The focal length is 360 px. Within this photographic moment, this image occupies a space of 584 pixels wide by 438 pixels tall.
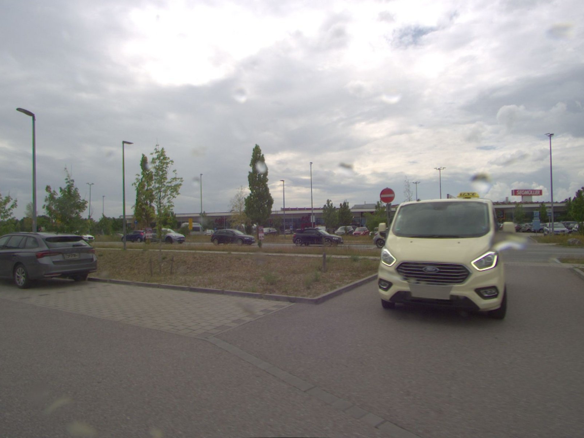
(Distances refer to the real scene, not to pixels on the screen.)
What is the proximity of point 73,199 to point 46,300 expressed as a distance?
13.6 metres

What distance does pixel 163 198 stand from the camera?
16209 mm

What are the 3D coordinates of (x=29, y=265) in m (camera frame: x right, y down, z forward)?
(-6.88, 1.16, 9.22)

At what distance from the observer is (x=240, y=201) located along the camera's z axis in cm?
4969

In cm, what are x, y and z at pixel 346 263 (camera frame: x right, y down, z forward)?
(216, 169, 1413)

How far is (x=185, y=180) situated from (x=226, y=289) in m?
10.3

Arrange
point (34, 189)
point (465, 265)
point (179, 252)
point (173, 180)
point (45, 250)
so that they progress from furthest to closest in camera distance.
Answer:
point (179, 252) → point (173, 180) → point (34, 189) → point (45, 250) → point (465, 265)

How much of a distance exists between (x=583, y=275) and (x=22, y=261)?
15.7 meters

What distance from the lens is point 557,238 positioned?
3126cm

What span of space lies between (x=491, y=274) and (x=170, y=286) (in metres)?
7.21

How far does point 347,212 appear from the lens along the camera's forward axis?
4833cm

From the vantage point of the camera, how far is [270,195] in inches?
928

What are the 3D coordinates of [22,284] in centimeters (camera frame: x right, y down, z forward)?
(-730, 170, 955)

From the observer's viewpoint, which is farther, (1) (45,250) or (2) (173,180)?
(2) (173,180)

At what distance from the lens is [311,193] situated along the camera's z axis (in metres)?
51.7

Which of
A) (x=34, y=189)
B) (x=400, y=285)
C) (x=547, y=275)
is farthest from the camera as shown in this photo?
(x=34, y=189)

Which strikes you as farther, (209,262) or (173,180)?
(209,262)

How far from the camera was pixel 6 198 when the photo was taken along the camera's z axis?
74.1ft

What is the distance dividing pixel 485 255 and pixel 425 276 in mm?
934

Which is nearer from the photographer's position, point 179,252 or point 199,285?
point 199,285

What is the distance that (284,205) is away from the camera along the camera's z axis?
147ft

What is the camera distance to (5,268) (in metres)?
9.95

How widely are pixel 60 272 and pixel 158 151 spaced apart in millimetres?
8113
